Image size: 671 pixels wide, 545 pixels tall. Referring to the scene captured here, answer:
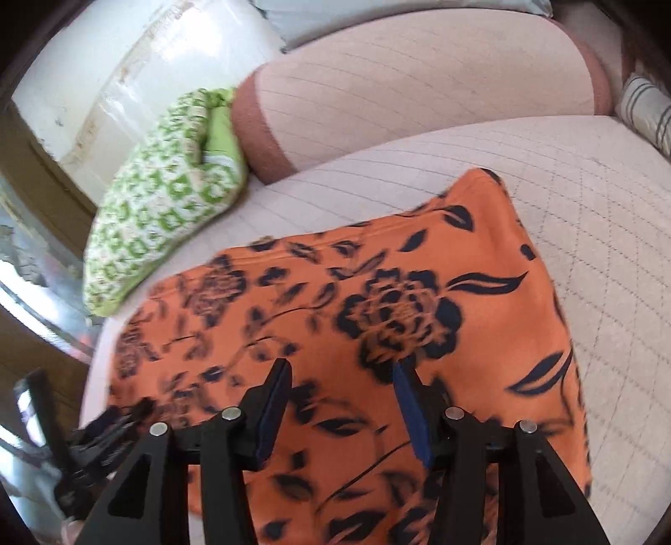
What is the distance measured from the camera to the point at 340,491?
0.364 ft

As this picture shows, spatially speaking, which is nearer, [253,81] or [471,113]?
[471,113]

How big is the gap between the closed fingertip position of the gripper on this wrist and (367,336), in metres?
0.034

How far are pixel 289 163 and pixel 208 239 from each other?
19.9 centimetres

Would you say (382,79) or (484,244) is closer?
(484,244)

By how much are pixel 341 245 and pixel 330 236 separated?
18 mm

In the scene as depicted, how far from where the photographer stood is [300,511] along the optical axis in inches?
4.23

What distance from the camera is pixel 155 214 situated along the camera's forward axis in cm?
34.8

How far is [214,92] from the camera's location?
460mm

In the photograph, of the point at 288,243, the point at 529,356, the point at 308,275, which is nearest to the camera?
the point at 529,356

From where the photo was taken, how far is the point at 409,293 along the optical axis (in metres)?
0.160

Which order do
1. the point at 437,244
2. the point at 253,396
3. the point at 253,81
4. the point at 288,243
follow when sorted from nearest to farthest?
the point at 253,396
the point at 437,244
the point at 288,243
the point at 253,81

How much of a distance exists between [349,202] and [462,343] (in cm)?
20.8

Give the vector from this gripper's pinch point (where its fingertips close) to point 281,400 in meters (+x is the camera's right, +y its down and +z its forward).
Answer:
(-0.024, 0.006, -0.035)

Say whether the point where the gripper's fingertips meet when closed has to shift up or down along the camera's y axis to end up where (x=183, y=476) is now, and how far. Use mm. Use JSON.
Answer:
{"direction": "down", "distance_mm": 21}

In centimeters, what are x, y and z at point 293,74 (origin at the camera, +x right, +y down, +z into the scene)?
(-7.9, -37.7, 31.7)

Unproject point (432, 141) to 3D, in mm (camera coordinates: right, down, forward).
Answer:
(127, -207, 291)

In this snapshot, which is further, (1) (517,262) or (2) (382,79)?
(2) (382,79)

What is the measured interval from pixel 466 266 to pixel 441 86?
349 mm

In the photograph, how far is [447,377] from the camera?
0.414ft

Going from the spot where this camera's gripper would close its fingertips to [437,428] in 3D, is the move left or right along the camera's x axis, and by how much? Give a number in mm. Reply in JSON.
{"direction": "right", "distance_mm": 29}

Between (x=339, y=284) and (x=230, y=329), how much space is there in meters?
0.107

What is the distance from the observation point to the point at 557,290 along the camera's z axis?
0.445ft

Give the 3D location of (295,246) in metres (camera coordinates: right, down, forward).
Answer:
(-0.040, -0.042, 0.229)

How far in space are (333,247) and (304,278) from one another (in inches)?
1.40

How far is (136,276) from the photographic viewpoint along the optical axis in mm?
411

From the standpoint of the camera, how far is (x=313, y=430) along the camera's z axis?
13.8 cm
